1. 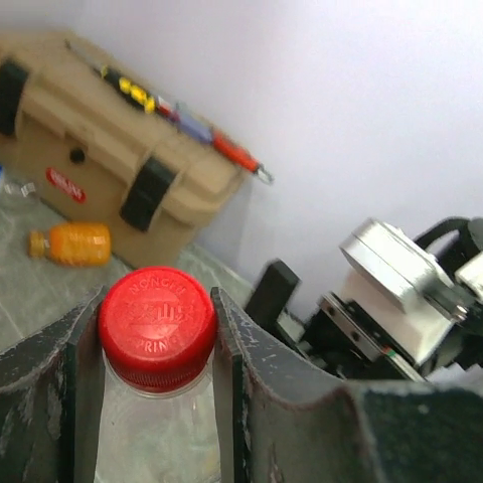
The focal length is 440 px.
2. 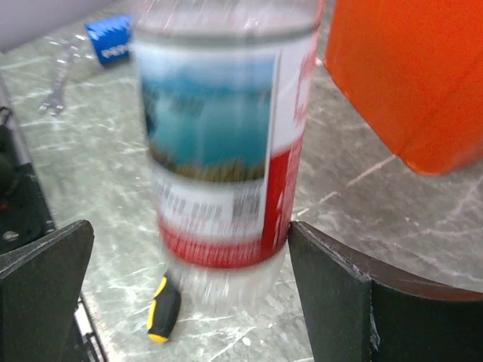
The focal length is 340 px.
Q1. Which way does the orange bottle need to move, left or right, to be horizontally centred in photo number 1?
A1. Right.

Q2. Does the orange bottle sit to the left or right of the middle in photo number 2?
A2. Right.

